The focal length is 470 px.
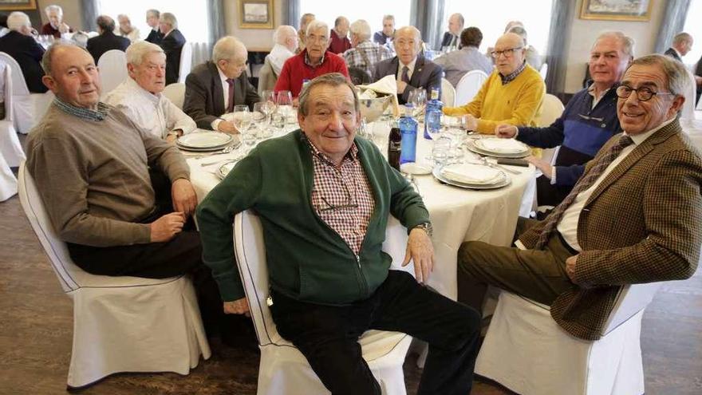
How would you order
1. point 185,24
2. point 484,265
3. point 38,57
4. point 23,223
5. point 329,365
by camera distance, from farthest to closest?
point 185,24 > point 38,57 > point 23,223 > point 484,265 > point 329,365

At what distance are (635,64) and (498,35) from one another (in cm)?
699

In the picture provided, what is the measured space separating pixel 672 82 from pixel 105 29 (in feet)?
20.9

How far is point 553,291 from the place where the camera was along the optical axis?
1691mm

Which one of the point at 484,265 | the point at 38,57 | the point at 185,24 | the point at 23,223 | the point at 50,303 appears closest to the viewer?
the point at 484,265

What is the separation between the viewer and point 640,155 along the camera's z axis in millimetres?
1518

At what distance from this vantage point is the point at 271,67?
183 inches

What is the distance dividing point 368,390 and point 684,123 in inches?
169

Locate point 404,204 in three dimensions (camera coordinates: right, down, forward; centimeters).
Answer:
(19, 3, 167)

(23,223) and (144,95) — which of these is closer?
(144,95)

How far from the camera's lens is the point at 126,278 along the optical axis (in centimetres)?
183

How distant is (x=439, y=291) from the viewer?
6.27ft

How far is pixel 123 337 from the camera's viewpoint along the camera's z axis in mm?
1896

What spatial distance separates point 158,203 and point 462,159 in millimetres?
1437

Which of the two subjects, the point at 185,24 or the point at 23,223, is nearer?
the point at 23,223

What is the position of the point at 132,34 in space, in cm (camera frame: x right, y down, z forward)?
(-379, -282, 816)

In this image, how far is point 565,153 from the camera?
2.61 meters

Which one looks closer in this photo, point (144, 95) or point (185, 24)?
point (144, 95)

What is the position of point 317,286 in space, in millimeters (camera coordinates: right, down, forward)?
(-104, 282, 1483)

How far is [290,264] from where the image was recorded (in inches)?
59.1

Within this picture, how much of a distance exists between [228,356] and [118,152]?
3.30 ft

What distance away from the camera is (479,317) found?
1.57 m

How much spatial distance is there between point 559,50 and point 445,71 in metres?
3.80
